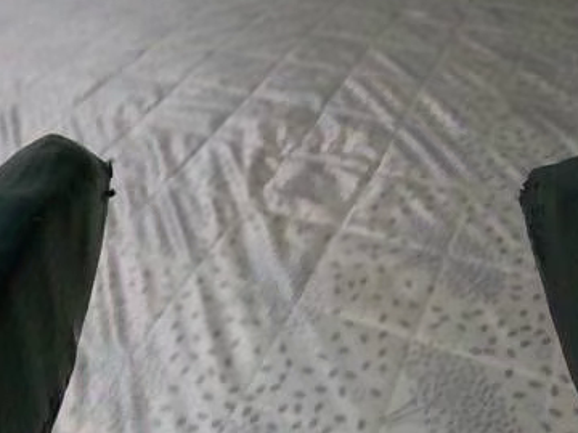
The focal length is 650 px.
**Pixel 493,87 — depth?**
In this image, the depth of pixel 493,87 is roughly 80.0 cm.

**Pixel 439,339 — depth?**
In this image, the depth of pixel 439,339 is roughly 52.1 cm.

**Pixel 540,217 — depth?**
In this image, the depth of pixel 540,217 is roughly 10.4 cm.

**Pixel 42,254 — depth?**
In this image, the depth of pixel 42,254 is roughly 7.4 cm.

